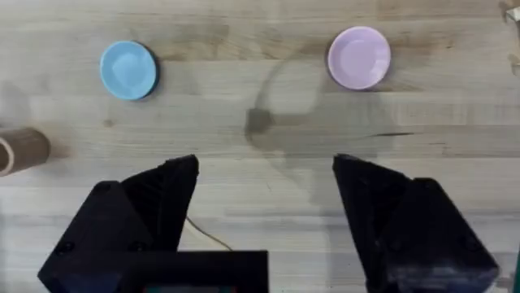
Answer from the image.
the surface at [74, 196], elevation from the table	0 cm.
